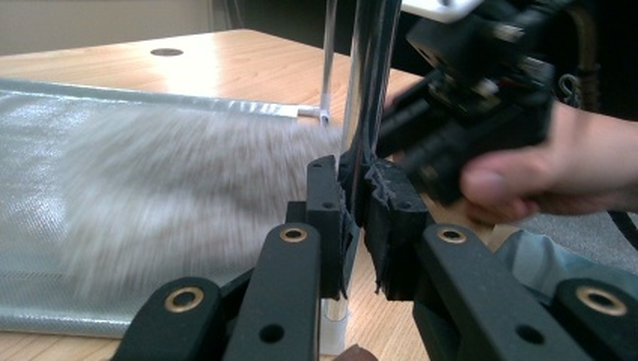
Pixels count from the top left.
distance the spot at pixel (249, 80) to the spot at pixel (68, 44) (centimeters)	136
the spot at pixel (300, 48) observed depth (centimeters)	61
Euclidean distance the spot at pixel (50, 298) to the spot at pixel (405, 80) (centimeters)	49
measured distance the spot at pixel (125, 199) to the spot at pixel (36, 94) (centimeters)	23
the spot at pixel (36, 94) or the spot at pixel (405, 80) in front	spot at pixel (36, 94)
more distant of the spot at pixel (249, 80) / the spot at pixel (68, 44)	spot at pixel (68, 44)
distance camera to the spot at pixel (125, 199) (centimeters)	22
